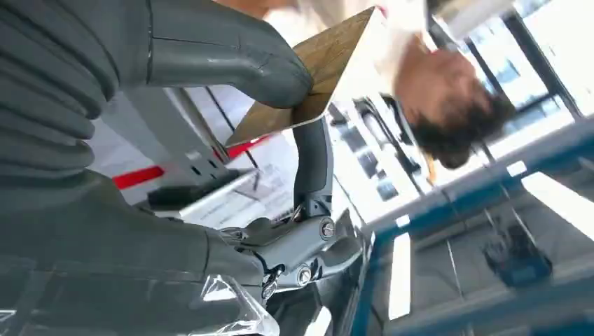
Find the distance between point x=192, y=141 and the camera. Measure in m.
approx. 1.179 metres
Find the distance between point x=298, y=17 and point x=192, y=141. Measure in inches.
approx. 27.8 inches
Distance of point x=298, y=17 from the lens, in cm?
approx. 64.2 centimetres
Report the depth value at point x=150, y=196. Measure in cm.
approx. 109.7 centimetres
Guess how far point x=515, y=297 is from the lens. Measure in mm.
approx. 1822 millimetres
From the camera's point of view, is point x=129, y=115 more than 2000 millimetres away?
no
